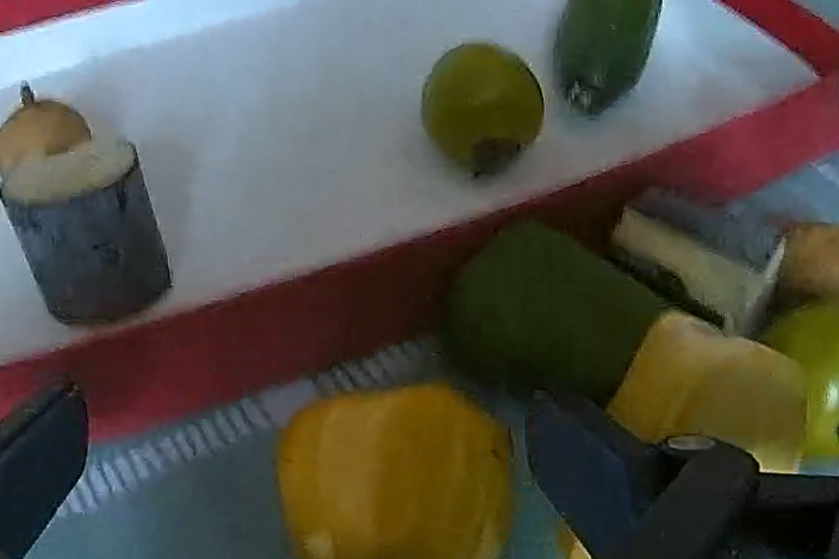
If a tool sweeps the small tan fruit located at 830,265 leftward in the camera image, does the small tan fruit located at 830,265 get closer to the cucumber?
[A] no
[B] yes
[B]
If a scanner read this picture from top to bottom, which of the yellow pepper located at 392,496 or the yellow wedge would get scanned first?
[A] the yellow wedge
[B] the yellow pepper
[A]
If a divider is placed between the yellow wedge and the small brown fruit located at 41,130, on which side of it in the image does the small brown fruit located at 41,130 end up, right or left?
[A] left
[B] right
[A]
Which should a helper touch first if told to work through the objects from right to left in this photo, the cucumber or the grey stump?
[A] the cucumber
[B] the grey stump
[A]
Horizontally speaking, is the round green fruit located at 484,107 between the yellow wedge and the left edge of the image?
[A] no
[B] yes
[B]
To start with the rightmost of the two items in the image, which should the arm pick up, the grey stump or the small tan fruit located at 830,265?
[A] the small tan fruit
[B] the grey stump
[A]
